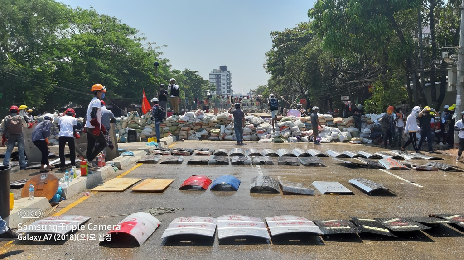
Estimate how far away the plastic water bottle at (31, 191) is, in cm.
446.9
